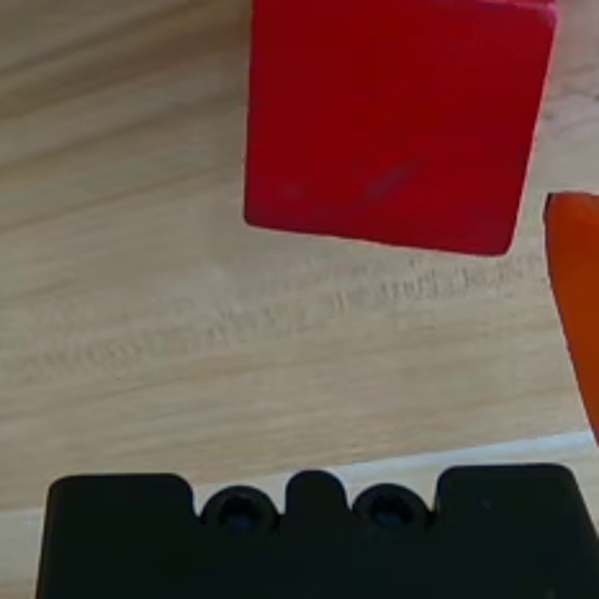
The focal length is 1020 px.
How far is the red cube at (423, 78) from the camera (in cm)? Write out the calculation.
Real span ≈ 3.9 cm
Edges: (251, 64), (543, 88)
Apparent span = √((543 - 251)² + (88 - 64)²) = 293 px
Distance = focal length × real span / apparent span = 1020 × 3.9 / 293 = 13.6 cm
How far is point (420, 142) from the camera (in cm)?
14.0
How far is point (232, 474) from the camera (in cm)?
24.2
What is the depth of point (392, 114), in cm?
13.9
